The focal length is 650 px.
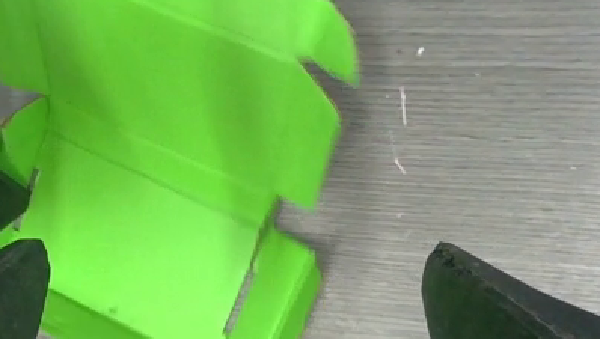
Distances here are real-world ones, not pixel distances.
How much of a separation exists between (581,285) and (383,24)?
14.0cm

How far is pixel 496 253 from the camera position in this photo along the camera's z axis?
29.1cm

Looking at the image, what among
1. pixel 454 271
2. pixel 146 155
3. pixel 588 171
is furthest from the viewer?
pixel 146 155

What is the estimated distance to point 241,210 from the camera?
0.30 meters

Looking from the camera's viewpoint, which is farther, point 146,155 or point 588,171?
point 146,155

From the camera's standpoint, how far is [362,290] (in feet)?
0.98

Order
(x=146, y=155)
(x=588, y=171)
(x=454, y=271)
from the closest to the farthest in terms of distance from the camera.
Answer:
(x=454, y=271) → (x=588, y=171) → (x=146, y=155)

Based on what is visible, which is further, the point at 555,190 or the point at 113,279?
the point at 113,279

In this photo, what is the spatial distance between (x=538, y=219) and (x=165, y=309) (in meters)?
0.17

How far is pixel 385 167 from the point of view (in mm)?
296

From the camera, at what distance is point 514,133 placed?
0.29 meters

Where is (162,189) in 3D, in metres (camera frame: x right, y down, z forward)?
(-0.067, 0.009, 0.309)

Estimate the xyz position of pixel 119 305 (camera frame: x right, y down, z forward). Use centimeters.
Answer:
(-8.9, 6.7, 31.5)

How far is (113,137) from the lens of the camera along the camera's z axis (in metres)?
0.31

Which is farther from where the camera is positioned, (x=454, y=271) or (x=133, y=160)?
(x=133, y=160)

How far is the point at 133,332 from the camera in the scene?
31.3 cm

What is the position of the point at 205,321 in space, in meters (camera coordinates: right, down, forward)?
(-0.045, 0.073, 0.309)

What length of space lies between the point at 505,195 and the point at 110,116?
0.18 m

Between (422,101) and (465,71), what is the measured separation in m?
0.02

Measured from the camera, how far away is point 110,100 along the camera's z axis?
0.977 feet

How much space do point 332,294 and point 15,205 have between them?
15.8 centimetres

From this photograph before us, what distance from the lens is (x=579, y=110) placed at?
0.930 ft

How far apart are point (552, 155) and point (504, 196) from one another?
1.02 inches
